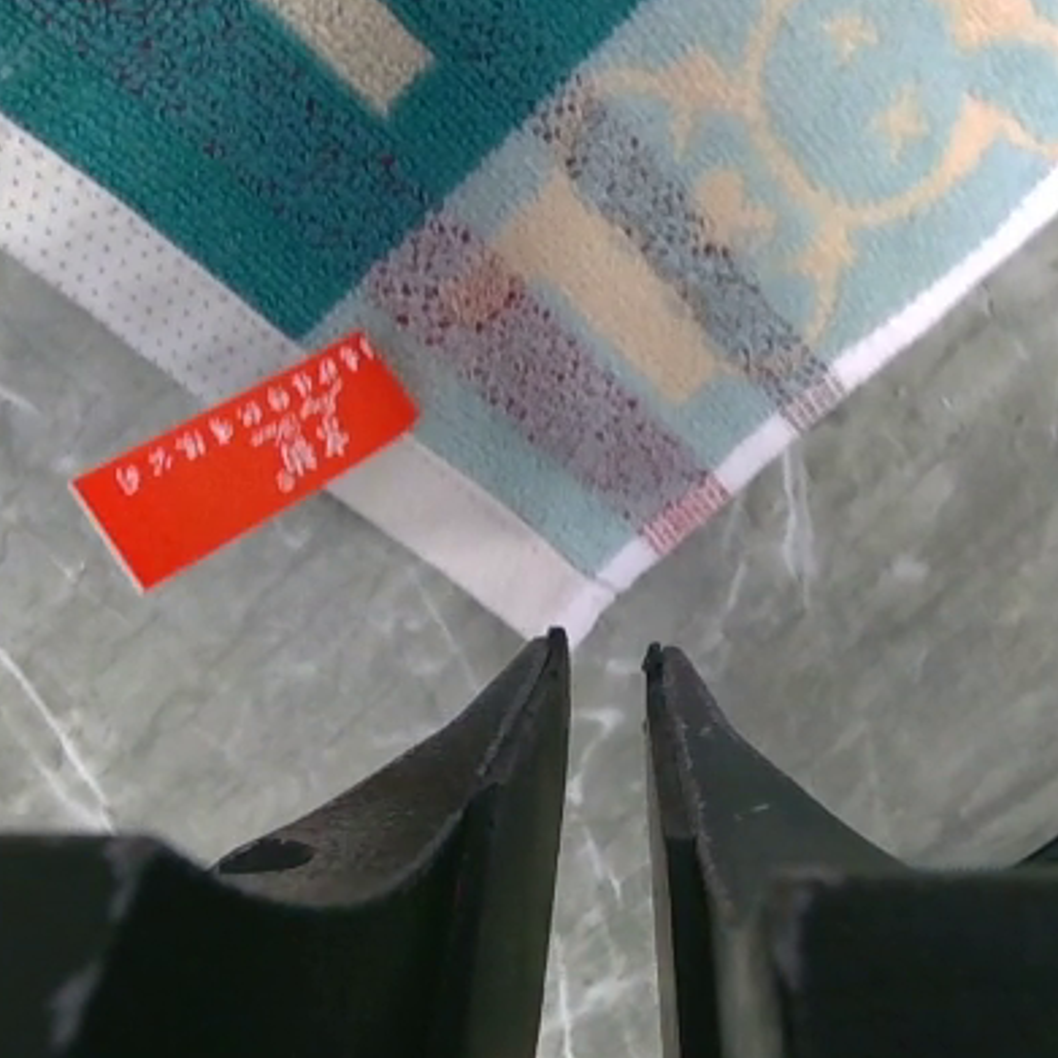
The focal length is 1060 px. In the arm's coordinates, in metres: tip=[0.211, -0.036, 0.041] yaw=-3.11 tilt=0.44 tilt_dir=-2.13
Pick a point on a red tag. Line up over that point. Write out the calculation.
Red tag: at (193, 491)
Where the gripper would land: (561, 540)
Error right in the picture: about -0.049 m
Error up in the picture: about 0.033 m
Picture right, in the arm's axes = (cos(yaw), sin(yaw)) = (cos(-3.11), sin(-3.11)) = (-1.000, -0.032)
Picture up, in the arm's axes = (-sin(yaw), cos(yaw)) = (0.032, -1.000)
Move = error right * picture right + error up * picture up = -0.049 * (-1.000, -0.032) + 0.033 * (0.032, -1.000) = (0.050, -0.031) m
Target = tip + move = (0.211, -0.036) + (0.050, -0.031) = (0.261, -0.067) m
Distance to move = sqrt(0.050^2 + (-0.031)^2) = 0.059 m
Lined up to begin with (within 0.02 m)? 0.059 >= 0.02, so no
